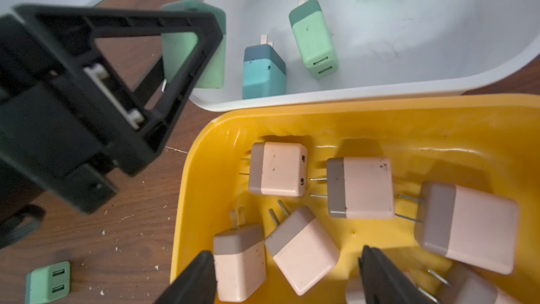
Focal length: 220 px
Which way to the loose mint plug from the tool tip, left or right? Reply in plain English.

To center on the loose mint plug, the arm must translate left.

If the hand keeps moving straight where it points, how far until the fingertips are level with the loose mint plug? Reply in plain English.

To be level with the loose mint plug, the gripper must still advance 113 mm.

Teleop check: in the wrist view, should I jog up or down to line up with the loose mint plug, and how far? Reply in plain English.

The up/down offset of the loose mint plug from the tool axis, in the end effector's frame, is 201 mm down.

